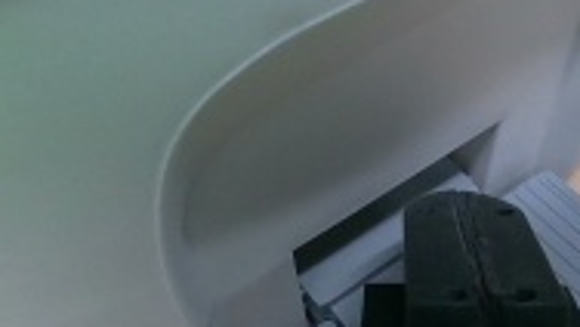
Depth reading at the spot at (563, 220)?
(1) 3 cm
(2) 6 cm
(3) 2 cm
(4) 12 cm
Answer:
4
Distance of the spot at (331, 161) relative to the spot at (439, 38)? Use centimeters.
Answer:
2 cm
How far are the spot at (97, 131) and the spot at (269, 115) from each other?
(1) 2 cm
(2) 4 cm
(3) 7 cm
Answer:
1
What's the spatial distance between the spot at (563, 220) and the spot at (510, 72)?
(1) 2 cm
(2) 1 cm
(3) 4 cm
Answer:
3
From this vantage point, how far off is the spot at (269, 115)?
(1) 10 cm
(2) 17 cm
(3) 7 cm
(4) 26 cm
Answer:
3
